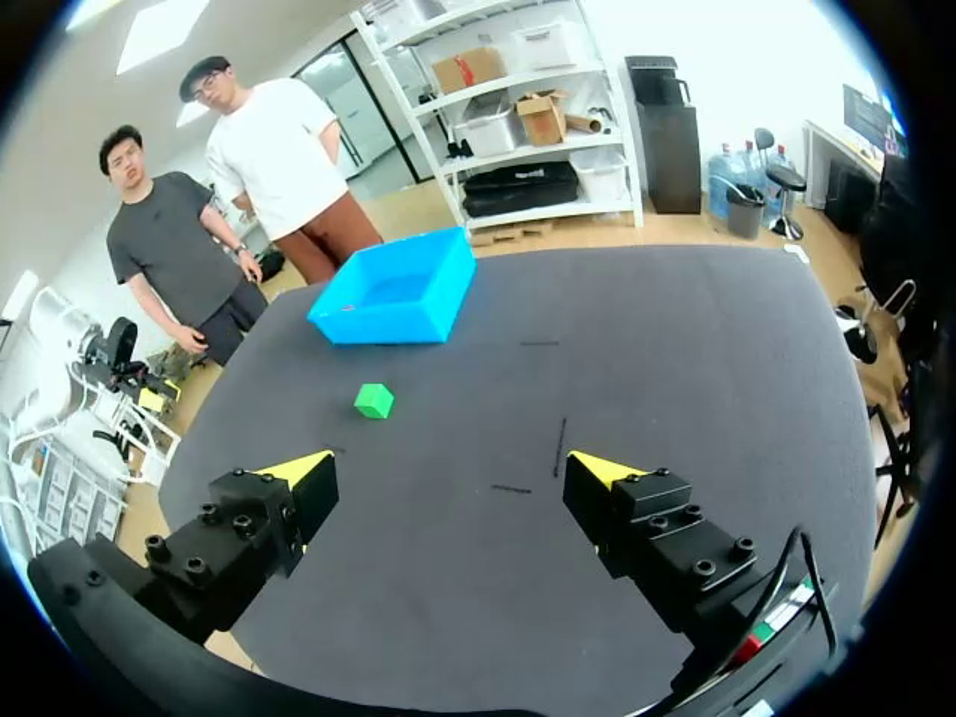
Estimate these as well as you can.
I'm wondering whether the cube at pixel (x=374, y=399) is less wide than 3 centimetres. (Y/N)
N
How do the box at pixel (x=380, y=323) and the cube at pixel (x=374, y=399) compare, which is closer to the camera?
The cube
